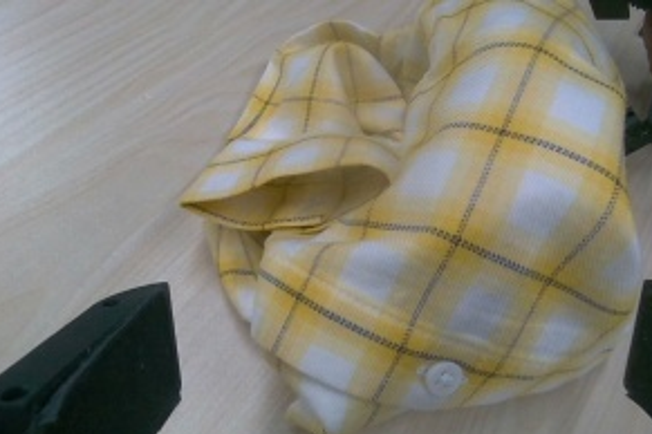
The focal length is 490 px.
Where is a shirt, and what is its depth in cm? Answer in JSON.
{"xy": [462, 224], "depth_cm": 11.1}
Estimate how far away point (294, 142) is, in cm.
17.3
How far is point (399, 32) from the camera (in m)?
0.213
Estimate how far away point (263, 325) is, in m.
0.129
